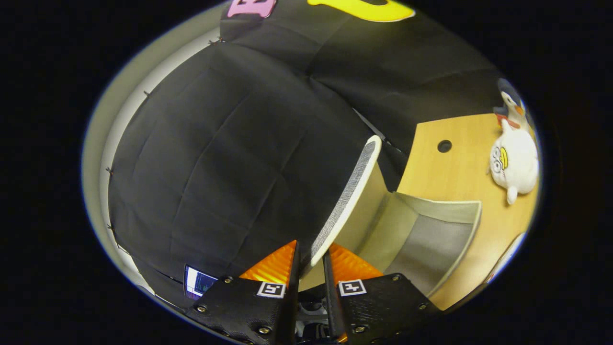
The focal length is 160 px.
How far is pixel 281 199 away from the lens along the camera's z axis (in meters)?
0.70

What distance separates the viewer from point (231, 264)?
62.6cm

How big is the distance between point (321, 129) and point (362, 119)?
0.30m

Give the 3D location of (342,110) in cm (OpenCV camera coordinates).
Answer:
(15.8, -41.7, 75.3)

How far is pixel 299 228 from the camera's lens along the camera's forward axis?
734mm

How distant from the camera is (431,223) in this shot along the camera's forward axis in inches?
11.76

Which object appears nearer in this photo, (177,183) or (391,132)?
(177,183)

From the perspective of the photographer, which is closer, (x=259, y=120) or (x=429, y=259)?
(x=429, y=259)

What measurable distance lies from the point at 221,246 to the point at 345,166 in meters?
0.78

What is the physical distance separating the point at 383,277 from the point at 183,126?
33.50 inches

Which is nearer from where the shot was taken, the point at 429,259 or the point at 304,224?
the point at 429,259

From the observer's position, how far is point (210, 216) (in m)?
0.59

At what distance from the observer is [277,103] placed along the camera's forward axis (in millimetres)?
650

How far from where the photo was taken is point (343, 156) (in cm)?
77.4

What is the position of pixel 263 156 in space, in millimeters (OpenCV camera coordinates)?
(-214, -113, 659)

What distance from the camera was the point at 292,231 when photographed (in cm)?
72.5

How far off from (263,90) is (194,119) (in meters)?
0.37

